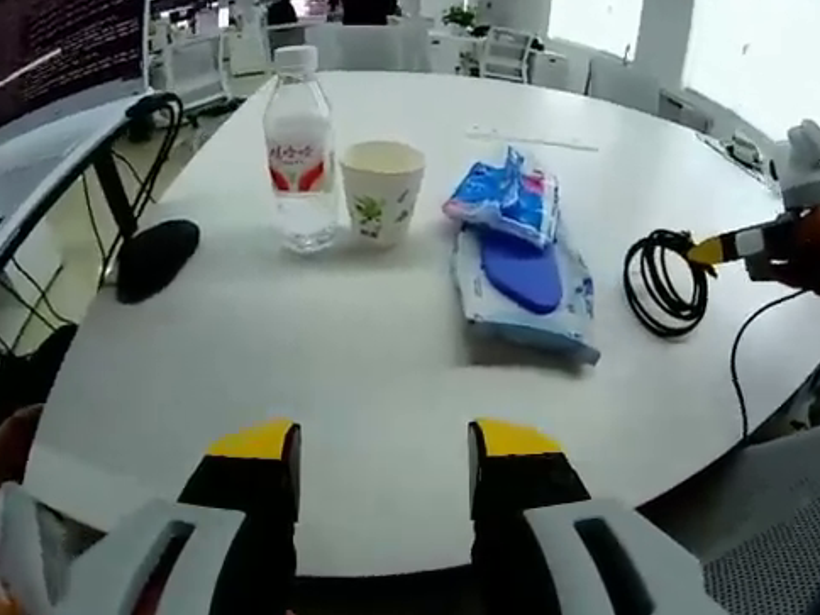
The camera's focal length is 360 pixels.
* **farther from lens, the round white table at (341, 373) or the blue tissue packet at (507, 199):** the blue tissue packet
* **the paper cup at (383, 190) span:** 0.094m
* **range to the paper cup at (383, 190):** 0.279m
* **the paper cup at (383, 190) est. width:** 0.060m
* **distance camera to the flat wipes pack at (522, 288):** 0.275m
